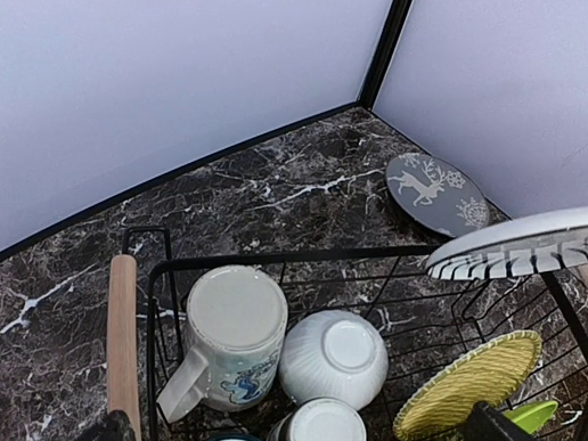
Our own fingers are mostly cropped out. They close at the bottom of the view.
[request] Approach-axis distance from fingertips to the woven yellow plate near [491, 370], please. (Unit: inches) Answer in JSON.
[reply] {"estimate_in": 7.9}
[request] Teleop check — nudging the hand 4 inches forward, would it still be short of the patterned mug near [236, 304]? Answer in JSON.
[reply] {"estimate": true}
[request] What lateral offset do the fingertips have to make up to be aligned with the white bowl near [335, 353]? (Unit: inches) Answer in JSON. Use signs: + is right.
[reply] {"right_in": 1.5}
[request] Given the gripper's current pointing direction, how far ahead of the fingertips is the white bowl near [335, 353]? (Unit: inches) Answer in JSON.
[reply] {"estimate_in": 8.2}
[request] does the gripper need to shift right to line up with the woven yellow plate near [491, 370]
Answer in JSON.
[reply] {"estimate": true}
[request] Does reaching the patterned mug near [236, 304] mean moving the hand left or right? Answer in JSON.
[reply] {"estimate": "left"}
